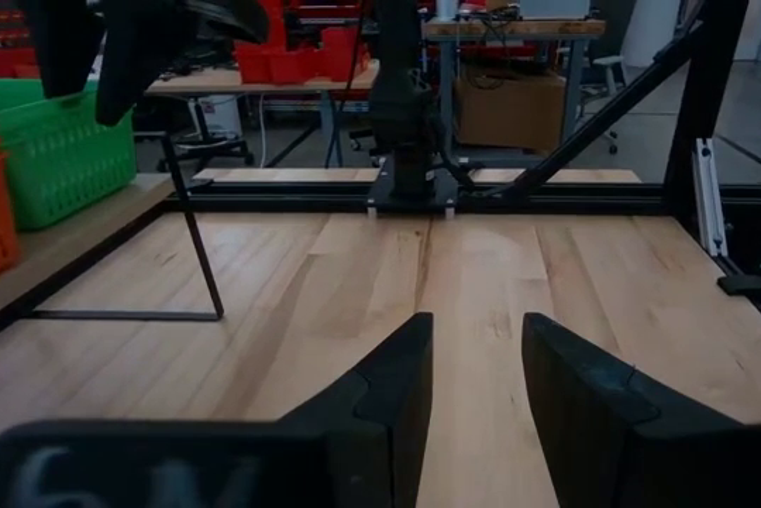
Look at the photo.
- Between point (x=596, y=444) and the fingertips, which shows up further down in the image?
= point (x=596, y=444)
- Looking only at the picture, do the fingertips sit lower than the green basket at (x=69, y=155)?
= yes
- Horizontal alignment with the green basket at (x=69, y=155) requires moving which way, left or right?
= left
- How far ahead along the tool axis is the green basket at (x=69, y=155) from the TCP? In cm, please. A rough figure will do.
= 17
